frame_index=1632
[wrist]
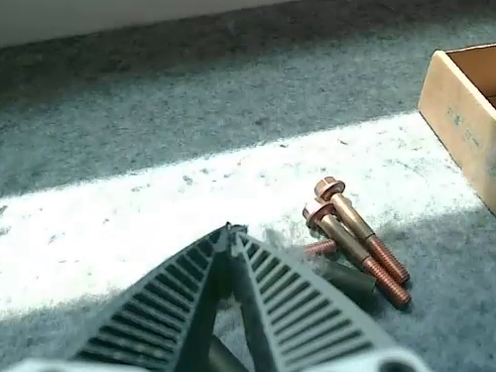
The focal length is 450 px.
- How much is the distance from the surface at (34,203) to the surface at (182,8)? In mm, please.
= 246
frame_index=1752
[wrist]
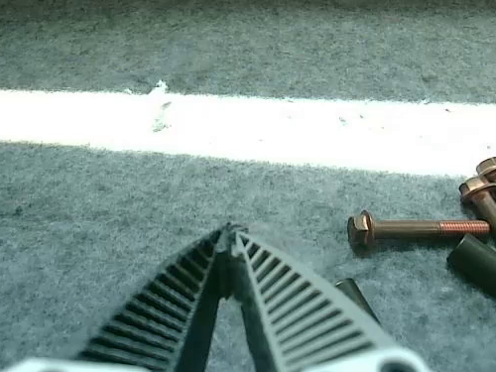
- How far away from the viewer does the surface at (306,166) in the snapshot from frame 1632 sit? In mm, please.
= 300
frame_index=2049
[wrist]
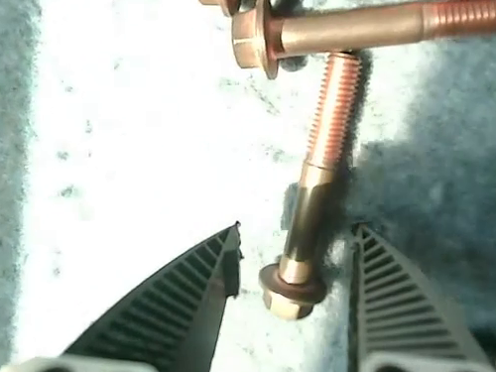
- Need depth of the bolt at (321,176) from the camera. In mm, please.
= 121
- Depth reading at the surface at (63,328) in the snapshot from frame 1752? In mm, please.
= 218
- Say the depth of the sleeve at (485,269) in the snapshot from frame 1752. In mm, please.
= 217
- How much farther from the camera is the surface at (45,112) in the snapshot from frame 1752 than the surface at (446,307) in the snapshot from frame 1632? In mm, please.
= 65
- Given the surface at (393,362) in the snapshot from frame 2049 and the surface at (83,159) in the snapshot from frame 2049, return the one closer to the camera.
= surface at (393,362) in the snapshot from frame 2049
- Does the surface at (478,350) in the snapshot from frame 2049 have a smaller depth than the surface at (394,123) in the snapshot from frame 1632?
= Yep
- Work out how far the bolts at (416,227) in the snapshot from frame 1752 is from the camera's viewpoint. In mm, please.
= 234
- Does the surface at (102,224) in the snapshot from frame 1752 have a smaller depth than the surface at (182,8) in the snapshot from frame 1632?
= Yep
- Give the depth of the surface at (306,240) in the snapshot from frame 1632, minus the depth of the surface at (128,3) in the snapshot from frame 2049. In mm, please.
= 130
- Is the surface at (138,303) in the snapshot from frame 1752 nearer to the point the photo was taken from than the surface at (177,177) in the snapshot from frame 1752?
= Yep
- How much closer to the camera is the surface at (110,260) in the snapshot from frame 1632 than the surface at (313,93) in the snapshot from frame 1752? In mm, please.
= 44
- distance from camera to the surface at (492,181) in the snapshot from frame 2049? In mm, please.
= 116
